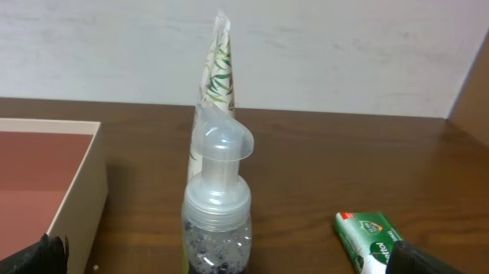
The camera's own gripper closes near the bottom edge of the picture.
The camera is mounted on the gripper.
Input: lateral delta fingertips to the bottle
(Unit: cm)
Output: 0.6 centimeters left.
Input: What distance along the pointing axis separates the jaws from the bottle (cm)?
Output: 8.1 centimeters.
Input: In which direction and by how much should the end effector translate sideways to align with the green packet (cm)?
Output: 13.7 centimeters right.
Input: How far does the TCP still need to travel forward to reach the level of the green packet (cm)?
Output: 18.2 centimeters.
